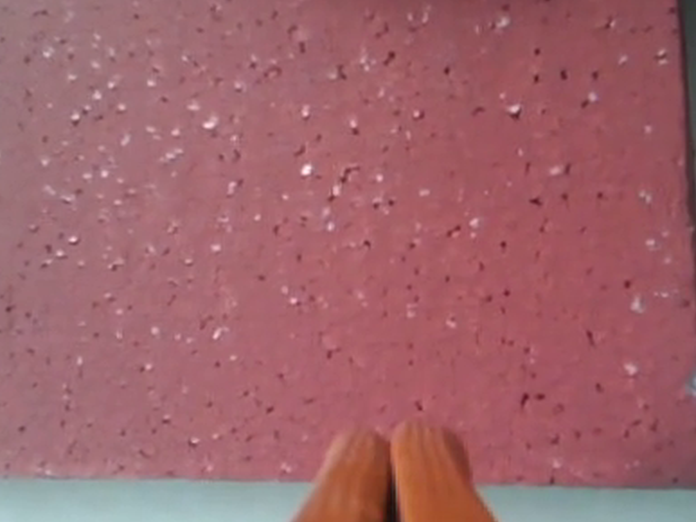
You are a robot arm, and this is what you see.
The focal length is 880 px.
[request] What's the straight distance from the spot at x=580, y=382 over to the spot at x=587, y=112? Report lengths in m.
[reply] I'd say 0.048 m.
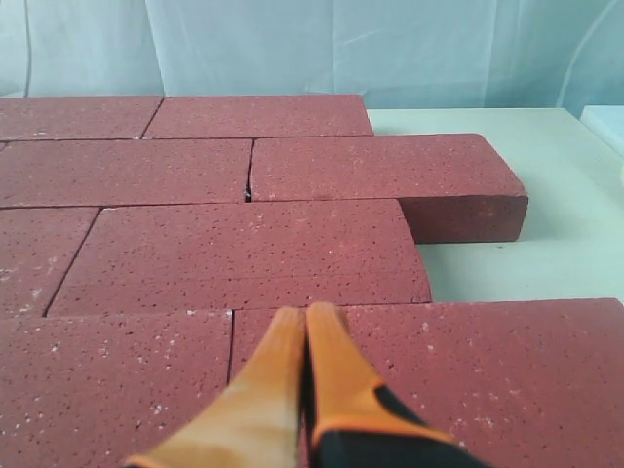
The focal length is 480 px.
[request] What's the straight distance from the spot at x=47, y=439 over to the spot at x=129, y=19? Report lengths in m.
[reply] I'd say 0.569 m.
